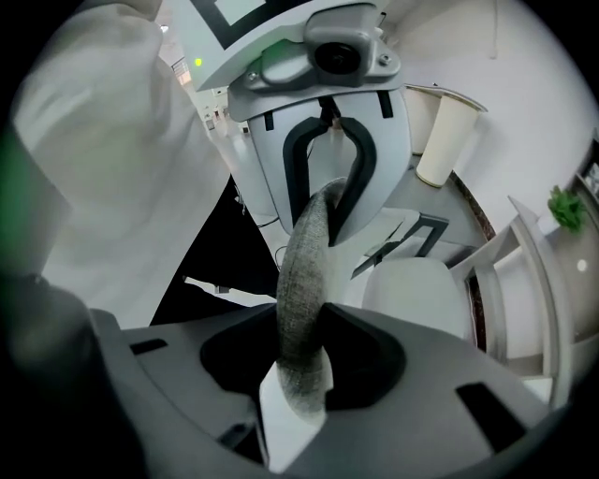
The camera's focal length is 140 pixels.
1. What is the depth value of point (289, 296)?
Approx. 8.7 cm.
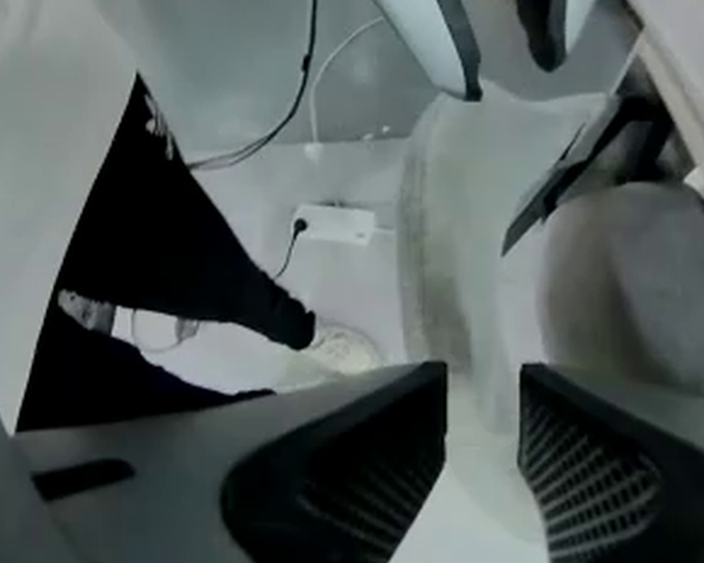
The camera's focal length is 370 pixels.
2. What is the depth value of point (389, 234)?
Approx. 98.0 cm.
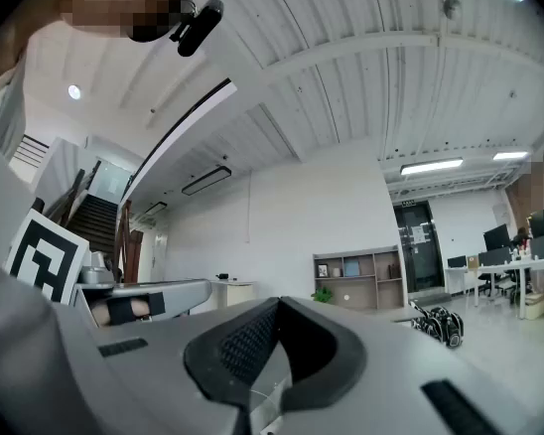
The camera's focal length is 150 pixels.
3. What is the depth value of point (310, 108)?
Approx. 153.0 cm.
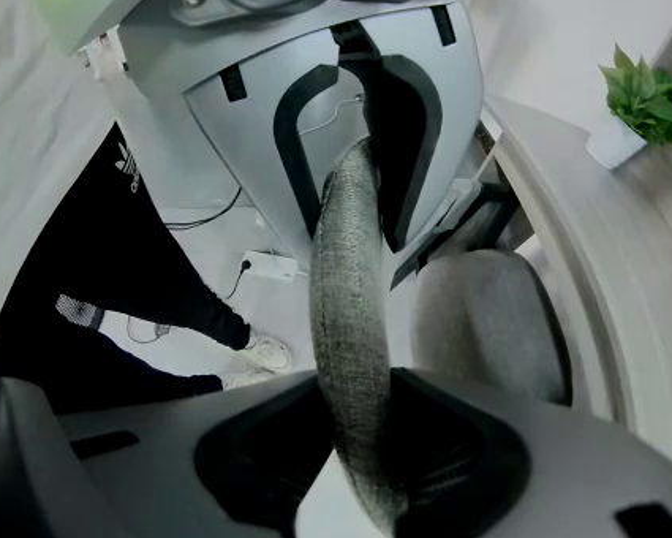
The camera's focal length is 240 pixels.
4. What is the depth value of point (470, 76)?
Approx. 6.0 cm.
